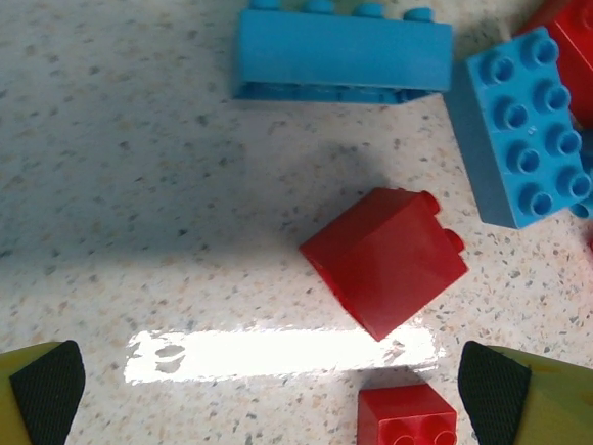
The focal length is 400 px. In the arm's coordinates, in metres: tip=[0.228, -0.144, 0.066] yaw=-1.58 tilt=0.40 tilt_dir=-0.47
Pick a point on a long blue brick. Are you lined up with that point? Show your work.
Long blue brick: pixel (507, 100)
Where the gripper would land: (243, 293)
Gap right in the picture ≈ 0.088 m
Gap up in the picture ≈ 0.070 m
Picture right, in the arm's axes = (cos(yaw), sin(yaw)) = (cos(-1.58), sin(-1.58)) = (-0.009, -1.000)
Picture up, in the arm's axes = (-sin(yaw), cos(yaw)) = (1.000, -0.009)
Move = gap right · picture right + gap up · picture up = 0.088 · (-0.009, -1.000) + 0.070 · (1.000, -0.009) = (0.069, -0.089) m
Goal = tip + move = (0.228, -0.144) + (0.069, -0.089) = (0.297, -0.233) m
Distance to move = √(0.069² + (-0.089)²) = 0.113 m
Lined up (within 0.02 m)? 0.113 ≥ 0.02, so no
